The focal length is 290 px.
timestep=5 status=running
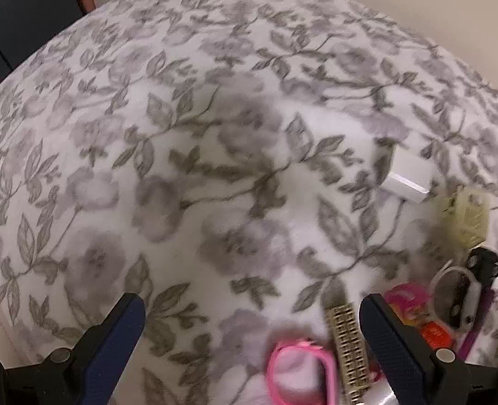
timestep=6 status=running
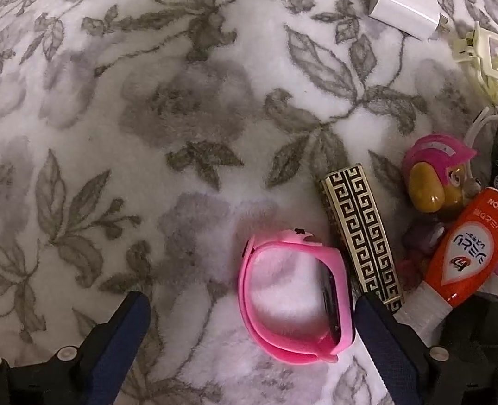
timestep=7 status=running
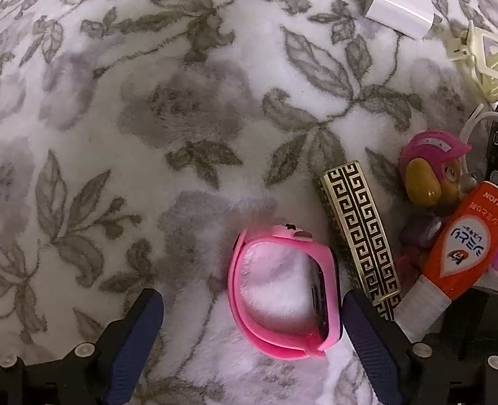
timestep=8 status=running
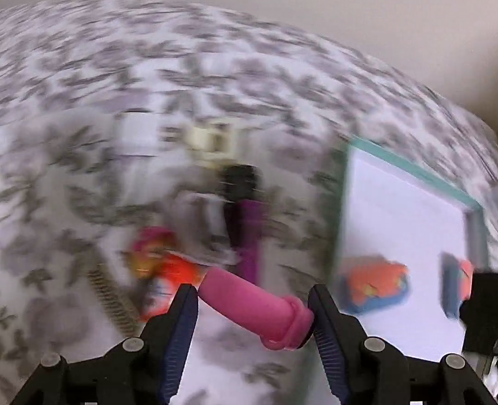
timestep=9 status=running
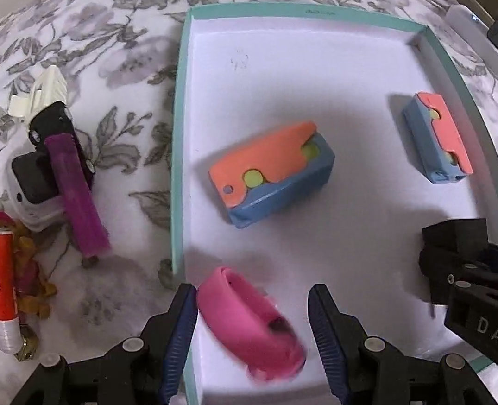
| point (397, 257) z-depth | 6.2 in |
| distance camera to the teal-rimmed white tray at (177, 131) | 6.1 in |
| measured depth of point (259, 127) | 7.3 in |
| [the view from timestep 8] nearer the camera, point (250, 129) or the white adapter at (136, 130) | the white adapter at (136, 130) |
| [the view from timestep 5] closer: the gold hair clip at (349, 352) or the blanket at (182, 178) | the gold hair clip |
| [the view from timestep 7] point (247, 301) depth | 5.1 in |
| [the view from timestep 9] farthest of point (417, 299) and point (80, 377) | point (417, 299) |
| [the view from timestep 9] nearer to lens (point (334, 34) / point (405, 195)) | point (405, 195) |
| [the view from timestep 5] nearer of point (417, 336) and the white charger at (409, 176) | point (417, 336) |
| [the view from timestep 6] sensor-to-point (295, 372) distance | 4.9 in |
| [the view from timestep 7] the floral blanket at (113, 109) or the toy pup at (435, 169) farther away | the floral blanket |
